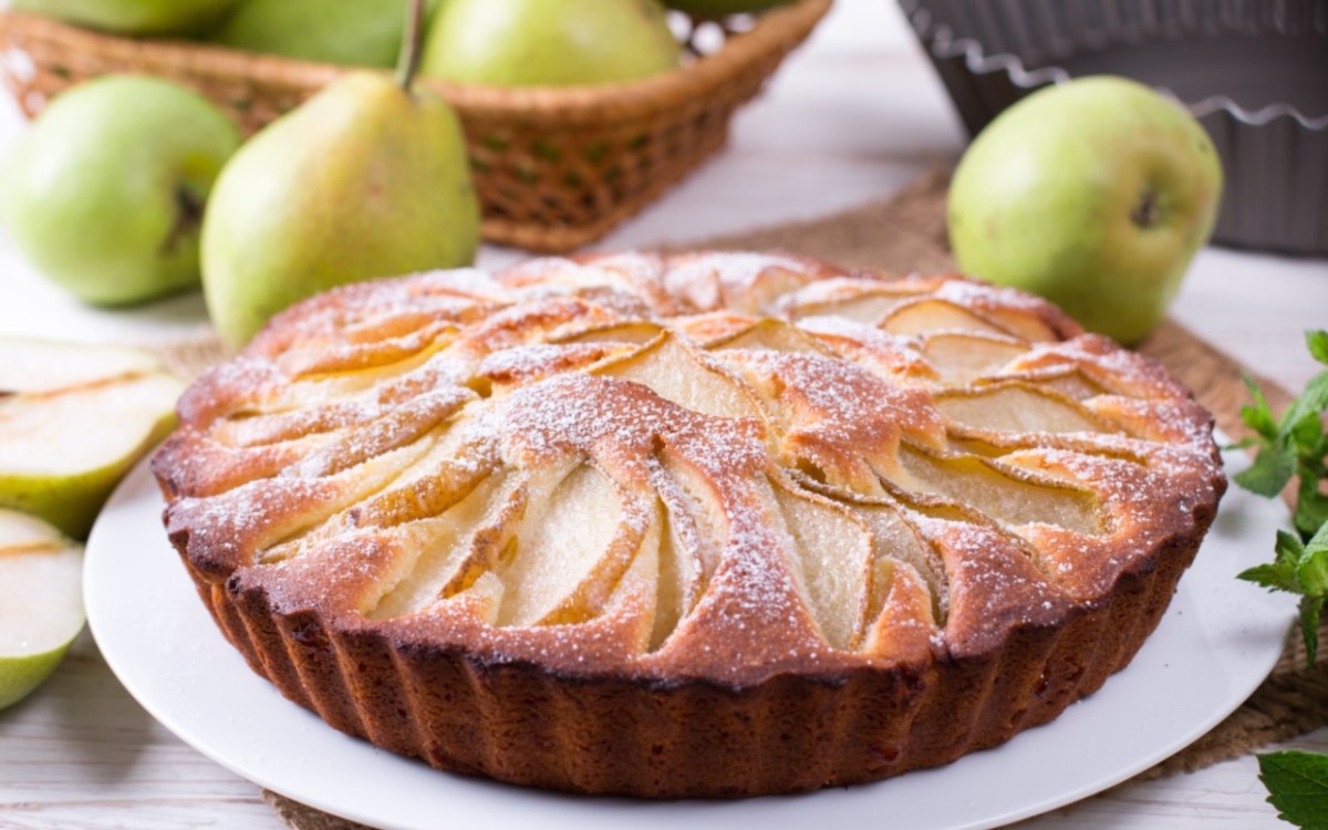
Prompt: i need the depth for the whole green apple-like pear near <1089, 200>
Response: approx. 0.638 metres

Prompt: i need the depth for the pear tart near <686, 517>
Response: approx. 0.448 metres

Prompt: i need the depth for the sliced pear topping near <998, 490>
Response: approx. 0.472 metres

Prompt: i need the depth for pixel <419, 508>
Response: approx. 0.458 metres

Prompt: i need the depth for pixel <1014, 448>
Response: approx. 0.484 metres

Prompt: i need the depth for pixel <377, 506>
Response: approx. 0.458 metres

